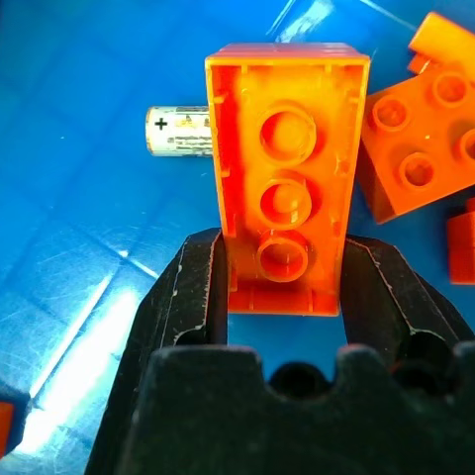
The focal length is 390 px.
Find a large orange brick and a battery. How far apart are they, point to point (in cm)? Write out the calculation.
Large orange brick: pixel (287, 168), depth ~ 9.3 cm
Battery: pixel (178, 132), depth ~ 10.5 cm
Gap in the image plane ~ 3.1 cm
Depth gap = 10.5 - 9.3 = 1.2 cm
Total distance = sqrt(gap in the image plane**2 + depth gap**2) = sqrt(3.1**2 + 1.2**2) = 3.3 cm
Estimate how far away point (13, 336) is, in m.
0.119
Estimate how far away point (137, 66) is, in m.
0.126
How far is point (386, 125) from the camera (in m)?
0.098
